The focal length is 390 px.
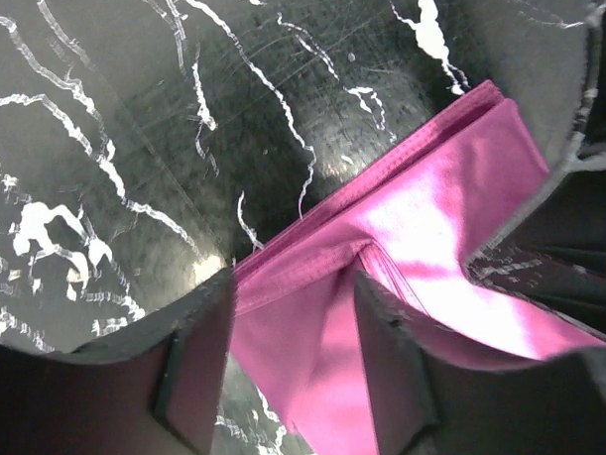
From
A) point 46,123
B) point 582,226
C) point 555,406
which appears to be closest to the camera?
point 555,406

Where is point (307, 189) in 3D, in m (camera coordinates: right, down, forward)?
(0.002, -0.017, 0.172)

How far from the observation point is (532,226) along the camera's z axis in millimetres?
131

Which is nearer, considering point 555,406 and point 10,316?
point 555,406

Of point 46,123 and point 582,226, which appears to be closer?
point 582,226

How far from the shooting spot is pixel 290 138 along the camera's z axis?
0.168 meters

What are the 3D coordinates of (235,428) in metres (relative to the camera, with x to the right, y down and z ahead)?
(-0.034, 0.102, 0.195)

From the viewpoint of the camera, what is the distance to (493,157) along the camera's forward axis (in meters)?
0.161

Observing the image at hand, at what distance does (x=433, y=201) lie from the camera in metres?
0.168

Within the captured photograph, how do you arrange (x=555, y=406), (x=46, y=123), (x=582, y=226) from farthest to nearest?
1. (x=46, y=123)
2. (x=582, y=226)
3. (x=555, y=406)

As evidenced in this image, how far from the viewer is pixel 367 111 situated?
167mm

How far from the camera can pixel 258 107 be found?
6.50 inches

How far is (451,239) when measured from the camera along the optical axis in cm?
17.2

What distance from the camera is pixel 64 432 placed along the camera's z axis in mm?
48

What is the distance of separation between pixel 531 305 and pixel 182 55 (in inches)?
7.45

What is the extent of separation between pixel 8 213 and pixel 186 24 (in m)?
0.115

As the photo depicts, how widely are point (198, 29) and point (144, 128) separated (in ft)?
0.155

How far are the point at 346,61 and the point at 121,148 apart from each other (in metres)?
0.103

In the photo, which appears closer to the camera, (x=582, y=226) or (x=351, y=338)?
(x=582, y=226)

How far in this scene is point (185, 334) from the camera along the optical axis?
8.6 cm

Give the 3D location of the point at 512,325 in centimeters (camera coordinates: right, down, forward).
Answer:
(9.9, 4.6, 18.1)

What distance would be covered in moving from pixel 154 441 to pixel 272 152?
12.3 cm

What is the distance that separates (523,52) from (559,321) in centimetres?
12.0
